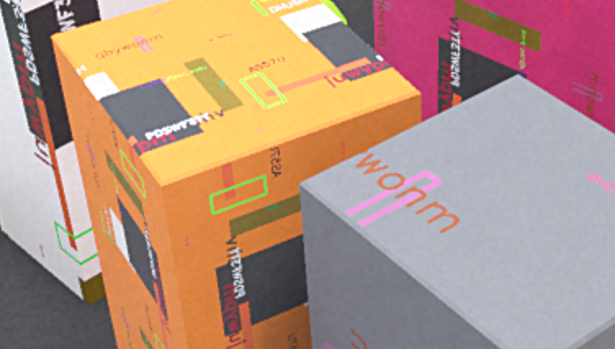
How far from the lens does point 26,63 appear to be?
0.478m

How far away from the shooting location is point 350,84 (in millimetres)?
314

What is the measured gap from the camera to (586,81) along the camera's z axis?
414 mm

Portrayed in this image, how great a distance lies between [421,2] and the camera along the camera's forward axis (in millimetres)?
451

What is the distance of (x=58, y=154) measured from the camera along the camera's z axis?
0.499 m

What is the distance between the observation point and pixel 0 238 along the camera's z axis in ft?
1.925
